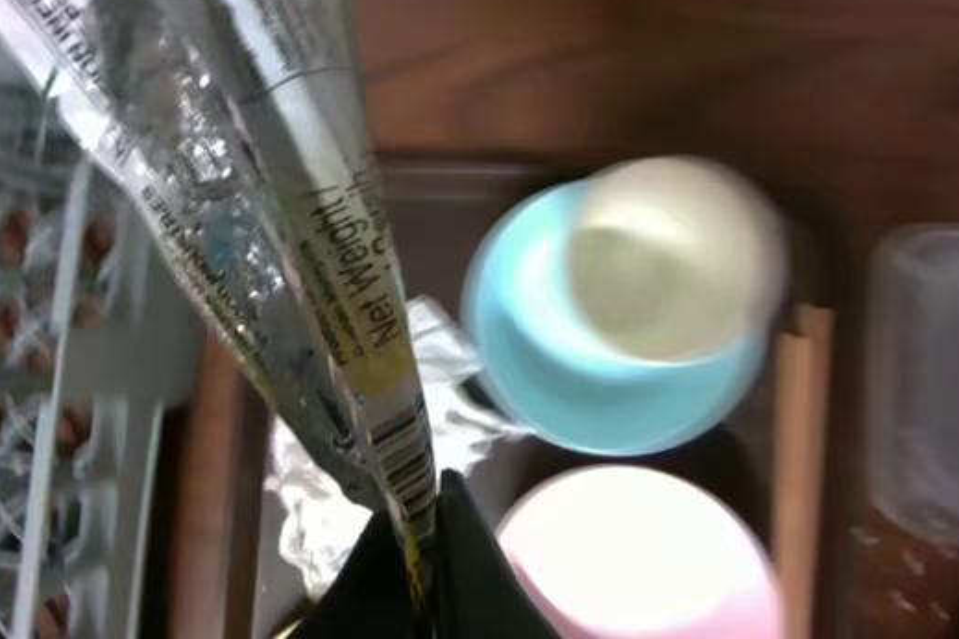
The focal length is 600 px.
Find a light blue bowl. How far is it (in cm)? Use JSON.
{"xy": [606, 405], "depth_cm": 28.2}
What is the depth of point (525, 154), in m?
0.316
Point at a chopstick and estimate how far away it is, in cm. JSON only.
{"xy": [804, 351], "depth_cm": 28.2}
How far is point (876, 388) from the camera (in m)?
0.280
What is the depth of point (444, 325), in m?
0.314
